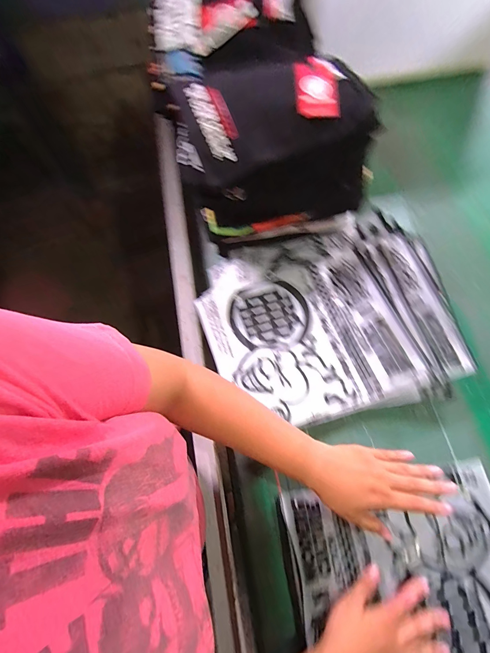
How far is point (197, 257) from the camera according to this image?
0.609 metres

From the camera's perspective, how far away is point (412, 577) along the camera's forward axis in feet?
1.368

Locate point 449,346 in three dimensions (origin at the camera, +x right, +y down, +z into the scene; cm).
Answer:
(32.1, 3.1, 47.6)

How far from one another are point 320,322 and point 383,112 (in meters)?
0.858

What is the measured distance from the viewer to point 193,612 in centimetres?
24.8

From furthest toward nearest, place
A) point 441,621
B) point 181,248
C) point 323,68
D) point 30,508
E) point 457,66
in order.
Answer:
point 457,66, point 181,248, point 323,68, point 441,621, point 30,508

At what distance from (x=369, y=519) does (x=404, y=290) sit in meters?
0.354

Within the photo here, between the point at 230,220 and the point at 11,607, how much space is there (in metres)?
0.518

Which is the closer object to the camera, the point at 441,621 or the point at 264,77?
the point at 441,621

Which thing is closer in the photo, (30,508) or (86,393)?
(30,508)

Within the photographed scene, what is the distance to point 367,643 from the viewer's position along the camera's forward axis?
360 mm

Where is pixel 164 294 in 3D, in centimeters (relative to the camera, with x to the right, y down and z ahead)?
(-53.9, -21.7, 203.1)

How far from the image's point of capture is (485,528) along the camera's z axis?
1.435 feet

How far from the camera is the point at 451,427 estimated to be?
1.601 ft

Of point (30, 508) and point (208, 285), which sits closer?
point (30, 508)

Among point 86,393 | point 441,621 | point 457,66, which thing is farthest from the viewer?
point 457,66

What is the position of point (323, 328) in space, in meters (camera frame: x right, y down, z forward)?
(0.139, 0.004, 0.533)

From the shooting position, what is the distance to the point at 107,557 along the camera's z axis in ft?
0.653

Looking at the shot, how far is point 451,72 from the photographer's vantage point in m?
0.873

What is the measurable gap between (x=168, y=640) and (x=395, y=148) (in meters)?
1.282

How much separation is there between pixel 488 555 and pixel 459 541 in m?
0.039

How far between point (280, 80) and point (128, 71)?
1.495 m

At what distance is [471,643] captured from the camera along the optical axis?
1.289ft
